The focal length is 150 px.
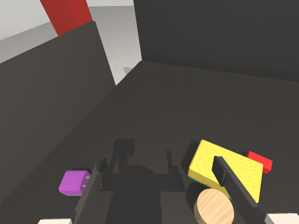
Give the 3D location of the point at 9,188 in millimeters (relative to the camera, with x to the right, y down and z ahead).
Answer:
(-389, 213, 408)

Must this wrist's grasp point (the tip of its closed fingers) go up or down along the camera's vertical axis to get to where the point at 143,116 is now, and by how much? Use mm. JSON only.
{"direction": "up", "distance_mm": 33}

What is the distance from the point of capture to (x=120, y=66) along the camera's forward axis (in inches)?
72.13

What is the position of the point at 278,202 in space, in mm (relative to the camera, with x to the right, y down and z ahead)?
(182, 128, 208)

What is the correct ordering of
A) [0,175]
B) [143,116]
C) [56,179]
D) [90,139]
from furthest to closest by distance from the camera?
[0,175] > [143,116] > [90,139] > [56,179]

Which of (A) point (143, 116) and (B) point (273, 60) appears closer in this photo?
(A) point (143, 116)

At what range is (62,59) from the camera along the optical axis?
453mm

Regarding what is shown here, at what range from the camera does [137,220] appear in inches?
8.23

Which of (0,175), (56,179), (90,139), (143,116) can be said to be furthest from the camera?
(0,175)

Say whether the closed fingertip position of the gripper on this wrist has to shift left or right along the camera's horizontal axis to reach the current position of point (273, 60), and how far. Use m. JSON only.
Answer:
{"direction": "right", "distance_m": 0.323}

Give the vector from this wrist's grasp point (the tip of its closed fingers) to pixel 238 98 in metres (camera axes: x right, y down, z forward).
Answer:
(0.206, -0.075, 0.237)

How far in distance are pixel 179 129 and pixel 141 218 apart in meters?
0.172

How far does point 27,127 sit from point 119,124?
11.12 inches

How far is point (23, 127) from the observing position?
0.402 meters

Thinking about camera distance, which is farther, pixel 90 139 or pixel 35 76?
pixel 35 76

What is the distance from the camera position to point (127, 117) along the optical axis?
35.0 centimetres

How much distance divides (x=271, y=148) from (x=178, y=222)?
20.7 cm

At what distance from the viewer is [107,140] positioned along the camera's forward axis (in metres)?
0.309

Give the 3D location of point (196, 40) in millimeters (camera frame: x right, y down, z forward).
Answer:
(139, -215, 441)

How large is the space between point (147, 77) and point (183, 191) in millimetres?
333

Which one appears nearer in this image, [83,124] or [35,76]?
[83,124]

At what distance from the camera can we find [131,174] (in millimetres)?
255

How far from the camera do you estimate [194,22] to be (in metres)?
0.412

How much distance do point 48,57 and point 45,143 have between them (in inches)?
10.56

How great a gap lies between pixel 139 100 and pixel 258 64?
35.1 cm

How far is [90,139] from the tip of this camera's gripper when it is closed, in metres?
0.240

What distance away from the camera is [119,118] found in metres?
0.351
